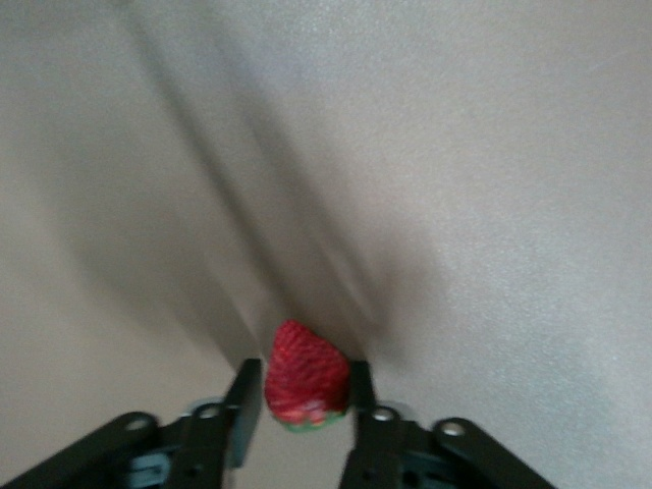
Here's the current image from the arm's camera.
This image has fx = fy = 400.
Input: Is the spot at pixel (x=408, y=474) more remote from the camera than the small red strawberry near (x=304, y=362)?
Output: nope
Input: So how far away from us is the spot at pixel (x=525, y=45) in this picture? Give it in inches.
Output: 4.7 inches
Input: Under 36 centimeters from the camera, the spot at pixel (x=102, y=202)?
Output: yep
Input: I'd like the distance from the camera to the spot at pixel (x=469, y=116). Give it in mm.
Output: 126 millimeters
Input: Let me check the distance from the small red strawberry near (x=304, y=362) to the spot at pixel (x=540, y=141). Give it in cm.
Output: 10.7 centimeters
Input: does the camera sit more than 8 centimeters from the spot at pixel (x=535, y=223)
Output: yep
